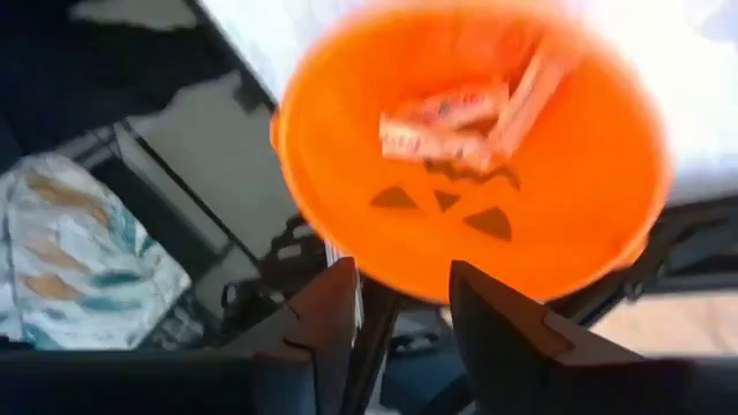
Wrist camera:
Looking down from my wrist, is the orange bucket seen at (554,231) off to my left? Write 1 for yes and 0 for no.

0

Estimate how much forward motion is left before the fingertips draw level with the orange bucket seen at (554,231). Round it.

7 cm.

